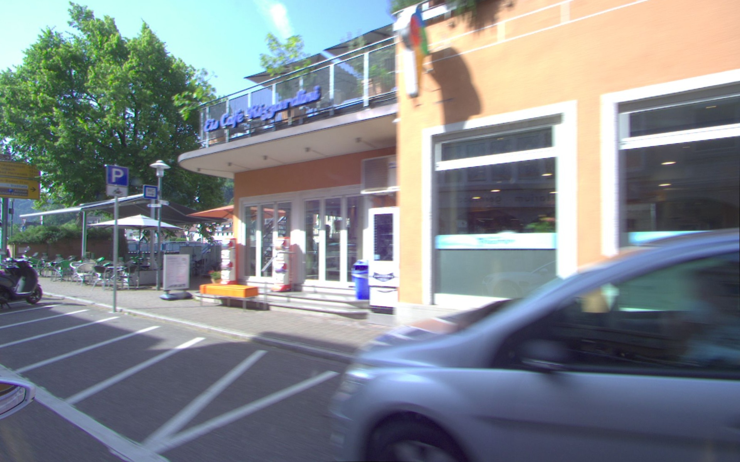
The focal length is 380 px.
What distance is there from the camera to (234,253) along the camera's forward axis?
10206 millimetres

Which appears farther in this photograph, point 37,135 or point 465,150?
point 37,135

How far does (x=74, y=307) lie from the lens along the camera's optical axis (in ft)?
28.7

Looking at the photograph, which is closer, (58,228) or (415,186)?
(415,186)

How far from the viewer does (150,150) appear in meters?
18.3

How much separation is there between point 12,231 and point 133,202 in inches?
445

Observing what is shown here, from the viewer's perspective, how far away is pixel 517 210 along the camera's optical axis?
11297mm

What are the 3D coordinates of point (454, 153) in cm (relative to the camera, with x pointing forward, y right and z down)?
(604, 134, -131)

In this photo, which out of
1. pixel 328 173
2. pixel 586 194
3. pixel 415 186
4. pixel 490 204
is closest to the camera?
pixel 586 194

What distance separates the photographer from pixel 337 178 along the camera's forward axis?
8.58m

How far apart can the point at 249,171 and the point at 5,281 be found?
19.1ft

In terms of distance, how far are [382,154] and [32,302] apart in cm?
926

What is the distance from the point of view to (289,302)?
328 inches

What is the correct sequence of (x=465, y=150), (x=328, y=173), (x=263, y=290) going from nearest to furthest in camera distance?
1. (x=465, y=150)
2. (x=328, y=173)
3. (x=263, y=290)

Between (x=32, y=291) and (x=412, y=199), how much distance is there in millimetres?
9532

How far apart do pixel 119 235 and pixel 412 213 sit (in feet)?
72.6

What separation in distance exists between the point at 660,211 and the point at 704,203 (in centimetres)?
87

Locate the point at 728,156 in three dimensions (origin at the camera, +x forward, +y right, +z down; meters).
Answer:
(7.72, 7.30, -1.60)

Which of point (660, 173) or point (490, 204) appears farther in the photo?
point (490, 204)

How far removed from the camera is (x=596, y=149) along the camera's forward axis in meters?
4.61

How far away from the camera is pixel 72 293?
35.6ft

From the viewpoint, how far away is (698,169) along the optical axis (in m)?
8.45

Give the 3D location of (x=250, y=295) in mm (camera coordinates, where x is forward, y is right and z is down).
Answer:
(8278, -2630, 1212)
